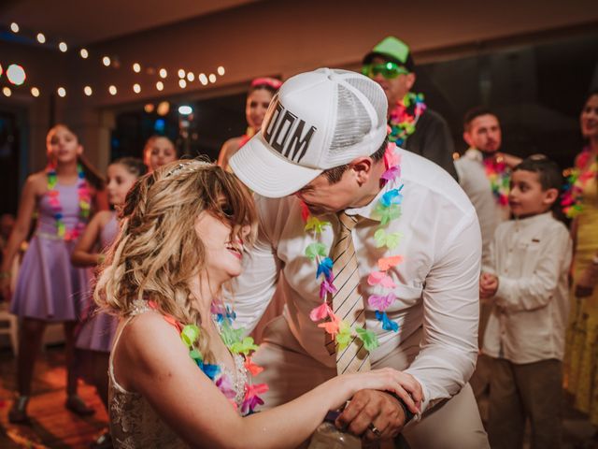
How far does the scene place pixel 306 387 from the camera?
5.73 ft

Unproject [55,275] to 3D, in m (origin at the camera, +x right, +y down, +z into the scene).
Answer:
(-1.40, 0.29, 3.61)

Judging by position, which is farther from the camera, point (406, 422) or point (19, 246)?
point (19, 246)

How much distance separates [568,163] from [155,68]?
3.80 meters

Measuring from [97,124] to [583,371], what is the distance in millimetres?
5665

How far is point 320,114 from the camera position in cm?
141

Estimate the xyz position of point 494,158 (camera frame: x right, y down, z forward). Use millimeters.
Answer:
(1135, -382, 3641)

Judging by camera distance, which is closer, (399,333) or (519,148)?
(399,333)

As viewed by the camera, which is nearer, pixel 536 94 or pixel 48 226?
pixel 48 226

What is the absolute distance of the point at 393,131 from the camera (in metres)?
2.62

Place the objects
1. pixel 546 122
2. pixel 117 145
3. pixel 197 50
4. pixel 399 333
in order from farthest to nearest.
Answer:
pixel 117 145
pixel 197 50
pixel 546 122
pixel 399 333

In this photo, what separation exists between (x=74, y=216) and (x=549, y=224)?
103 inches

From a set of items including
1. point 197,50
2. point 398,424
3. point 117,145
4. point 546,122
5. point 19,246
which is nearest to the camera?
point 398,424

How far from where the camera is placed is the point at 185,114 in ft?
15.5

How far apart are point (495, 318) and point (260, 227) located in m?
1.34

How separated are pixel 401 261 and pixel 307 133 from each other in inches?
15.9

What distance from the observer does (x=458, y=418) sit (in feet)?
5.11

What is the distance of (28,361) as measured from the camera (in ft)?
11.0

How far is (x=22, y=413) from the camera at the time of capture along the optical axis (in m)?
3.30

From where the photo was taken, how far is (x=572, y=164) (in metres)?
4.36

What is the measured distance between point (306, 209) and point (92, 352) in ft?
6.00

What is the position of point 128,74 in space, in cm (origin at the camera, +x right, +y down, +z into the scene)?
(-176, -155, 649)

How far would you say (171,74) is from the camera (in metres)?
5.80
